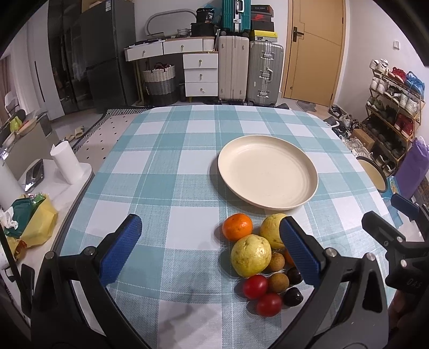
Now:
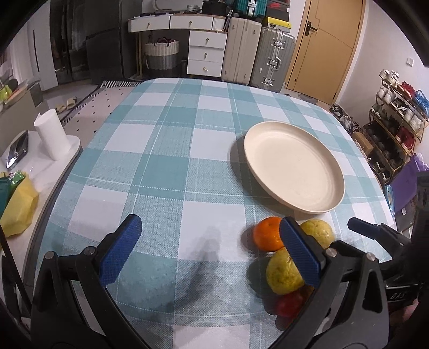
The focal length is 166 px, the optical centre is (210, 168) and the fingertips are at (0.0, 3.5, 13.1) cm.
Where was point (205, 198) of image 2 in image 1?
[187, 203]
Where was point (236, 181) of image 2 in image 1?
[213, 189]
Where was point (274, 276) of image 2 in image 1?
[234, 258]
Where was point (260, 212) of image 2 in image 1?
[232, 212]
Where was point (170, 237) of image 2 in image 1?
[160, 233]
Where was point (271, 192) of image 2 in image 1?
[240, 196]
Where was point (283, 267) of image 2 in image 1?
[239, 250]
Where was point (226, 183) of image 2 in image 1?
[205, 191]
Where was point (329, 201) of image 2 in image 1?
[302, 198]
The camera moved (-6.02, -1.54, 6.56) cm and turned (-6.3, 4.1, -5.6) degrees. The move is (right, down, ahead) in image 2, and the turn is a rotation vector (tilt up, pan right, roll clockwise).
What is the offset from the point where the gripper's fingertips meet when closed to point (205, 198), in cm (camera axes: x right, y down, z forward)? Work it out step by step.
Same point in image 1: (187, 203)
Lens distortion: small
With the camera's turn undone = (187, 203) rotated by (6.3, -4.1, 5.6) degrees = (173, 182)
Shift in x = 173 - 205 = -32 px
Pixels from centre = 173 - 210 = -37 px
Depth = (focal length · move right - pixels from centre · move ahead) / shift = (166 · (-6.02) - (-37) · 6.56) / (-32) = (-999.32 - (-242.72)) / (-32) = -756.6 / (-32) = 23.6 cm
Right of the camera = (x - centre x) · depth / focal length = (205 - 210) · 23.6 / 166 = -0.7 cm
Down from the camera = (y - centre y) · depth / focal length = (198 - 168) · 23.6 / 166 = 4.3 cm
Offset = (right, down, depth) - fingertips = (-0.7, 4.3, 23.6) - (0.0, 3.5, 13.1) = (-0.7, 0.8, 10.5) cm
Between the fingers? no
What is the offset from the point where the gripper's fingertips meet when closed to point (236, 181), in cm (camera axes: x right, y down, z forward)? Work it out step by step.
Same point in image 1: (213, 189)
Lens distortion: small
With the camera's turn undone = (213, 189) rotated by (6.3, -4.1, 5.6) degrees = (200, 170)
Shift in x = 200 - 236 = -36 px
Pixels from centre = 200 - 210 = -10 px
Depth = (focal length · move right - pixels from centre · move ahead) / shift = (166 · (-6.02) - (-10) · 6.56) / (-36) = (-999.32 - (-65.6)) / (-36) = -933.72 / (-36) = 25.9 cm
Right of the camera = (x - centre x) · depth / focal length = (236 - 210) · 25.9 / 166 = 4.1 cm
Down from the camera = (y - centre y) · depth / focal length = (181 - 168) · 25.9 / 166 = 2.0 cm
Offset = (right, down, depth) - fingertips = (4.1, 2.0, 25.9) - (0.0, 3.5, 13.1) = (4.1, -1.5, 12.8) cm
Between the fingers? no
